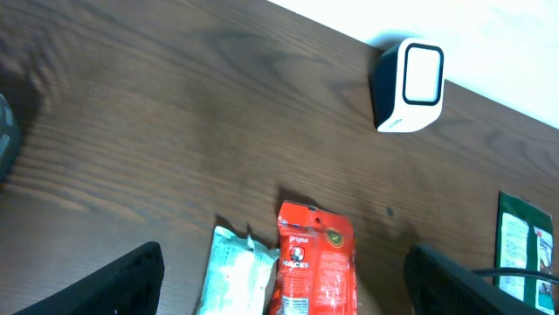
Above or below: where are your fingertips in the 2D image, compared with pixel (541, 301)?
above

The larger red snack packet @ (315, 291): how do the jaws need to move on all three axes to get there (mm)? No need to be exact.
41 millimeters to the right, 216 millimeters down and 159 millimeters forward

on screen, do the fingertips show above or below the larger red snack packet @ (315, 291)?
above

